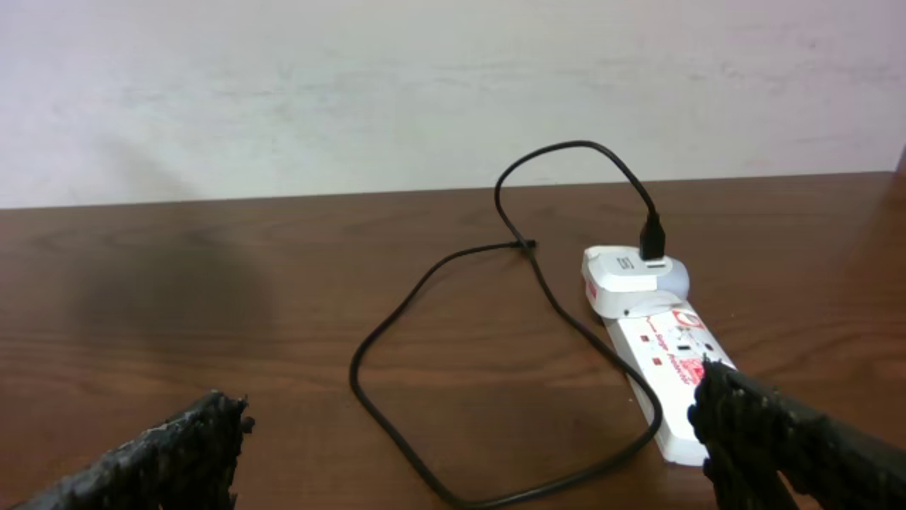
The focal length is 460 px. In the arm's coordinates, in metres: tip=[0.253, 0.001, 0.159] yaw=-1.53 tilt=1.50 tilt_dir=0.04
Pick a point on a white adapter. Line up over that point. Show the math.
White adapter: pixel (637, 289)
Where the gripper would land: below the picture
Error right in the picture ≈ 0.129 m
Error up in the picture ≈ 0.206 m
Picture right, in the arm's axes = (cos(yaw), sin(yaw)) = (cos(-1.53), sin(-1.53)) = (0.041, -0.999)
Picture up, in the arm's axes = (-sin(yaw), cos(yaw)) = (0.999, 0.041)
Move = error right · picture right + error up · picture up = 0.129 · (0.041, -0.999) + 0.206 · (0.999, 0.041) = (0.211, -0.120) m
New position = tip + move = (0.253, 0.001) + (0.211, -0.120) = (0.464, -0.119) m
Distance to move = √(0.211² + (-0.120)²) = 0.243 m
Lined up before the move (within 0.02 m)? 0.243 ≥ 0.02, so no
